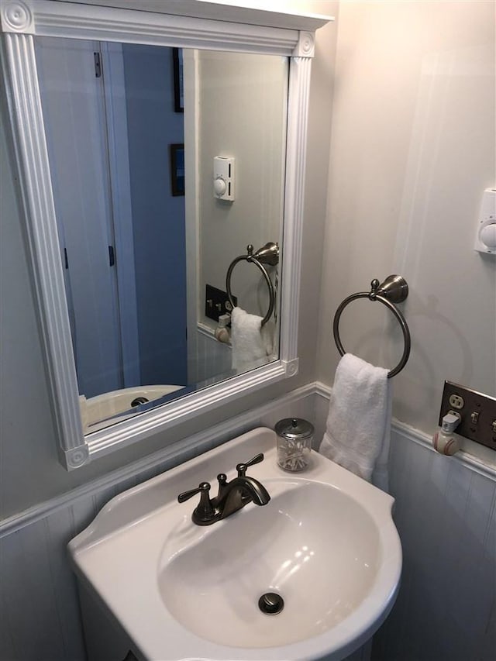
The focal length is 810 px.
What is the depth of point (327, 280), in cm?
159.2
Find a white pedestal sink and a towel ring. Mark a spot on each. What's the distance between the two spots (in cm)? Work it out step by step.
White pedestal sink: at (243, 563), depth ≈ 143.4 cm
Towel ring: at (388, 299), depth ≈ 146.5 cm
Difference in the image plane ≈ 54.0 cm
Depth difference = 146.5 − 143.4 = 3.1 cm
Distance = √(difference in the image plane² + depth difference²) = √(54.0² + 3.1²) = 54.1 cm
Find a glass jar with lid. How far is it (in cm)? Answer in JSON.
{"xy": [294, 443], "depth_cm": 149.8}
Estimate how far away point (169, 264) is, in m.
1.414
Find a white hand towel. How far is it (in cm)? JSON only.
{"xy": [359, 420], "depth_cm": 149.4}
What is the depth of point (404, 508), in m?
1.581
